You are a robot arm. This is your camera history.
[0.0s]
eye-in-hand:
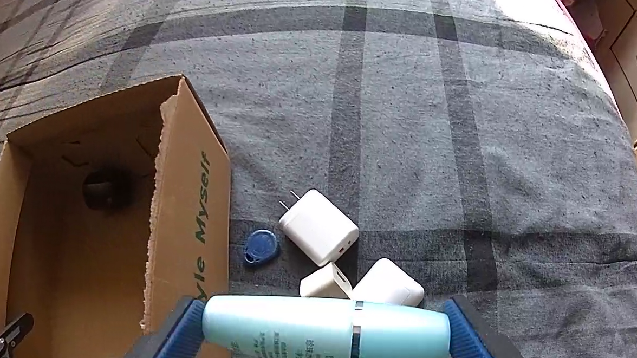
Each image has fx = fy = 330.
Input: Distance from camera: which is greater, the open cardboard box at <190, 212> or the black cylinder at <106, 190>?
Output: the black cylinder
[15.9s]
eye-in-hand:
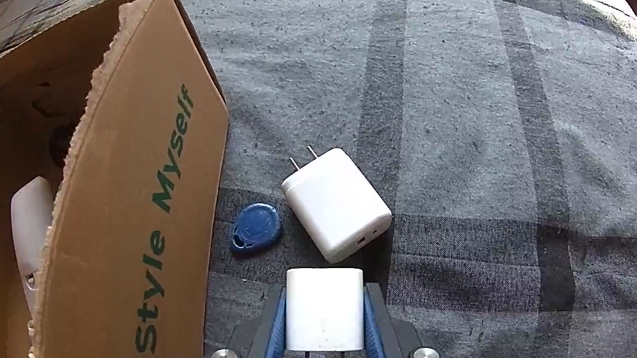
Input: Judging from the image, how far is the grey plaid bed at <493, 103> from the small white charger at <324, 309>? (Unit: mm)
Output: 191 millimeters
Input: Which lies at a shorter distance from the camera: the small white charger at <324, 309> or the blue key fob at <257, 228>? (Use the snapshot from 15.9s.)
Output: the small white charger
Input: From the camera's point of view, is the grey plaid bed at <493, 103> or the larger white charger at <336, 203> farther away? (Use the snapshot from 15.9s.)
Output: the grey plaid bed
